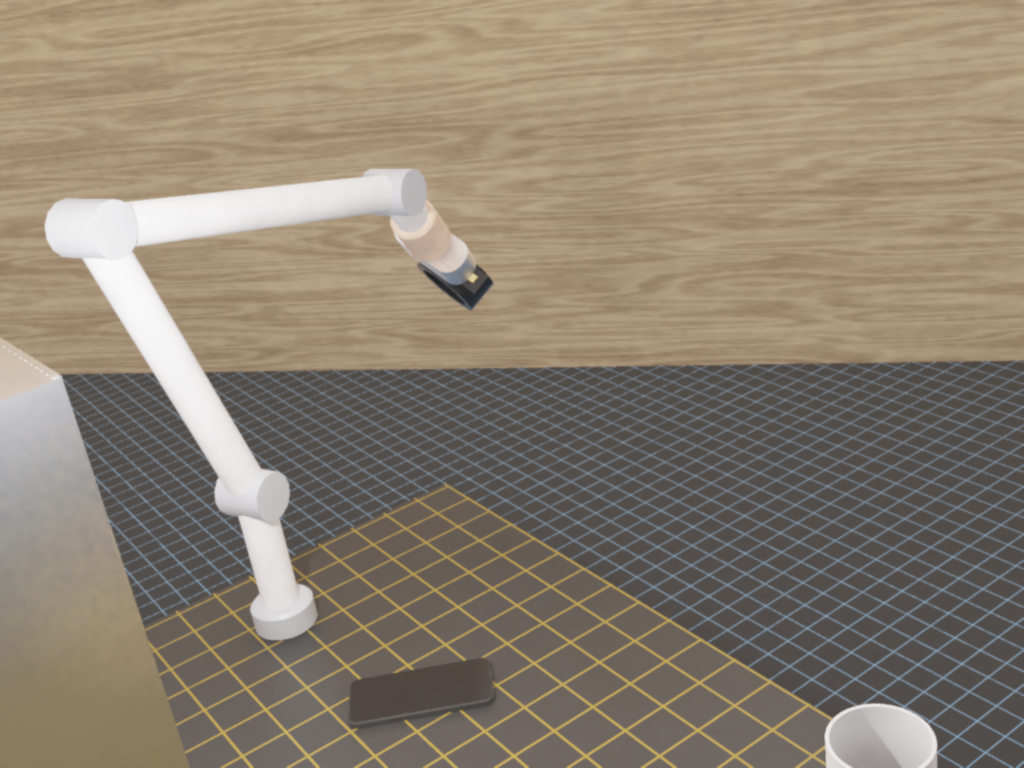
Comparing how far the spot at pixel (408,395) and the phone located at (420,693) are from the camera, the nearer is the phone located at (420,693).
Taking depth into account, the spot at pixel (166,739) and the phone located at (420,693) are 0.28 metres apart.
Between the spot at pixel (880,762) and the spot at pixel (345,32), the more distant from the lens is the spot at pixel (345,32).
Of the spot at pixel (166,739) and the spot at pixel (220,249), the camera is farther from the spot at pixel (220,249).
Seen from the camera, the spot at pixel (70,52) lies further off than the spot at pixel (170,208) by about 2.45 metres.
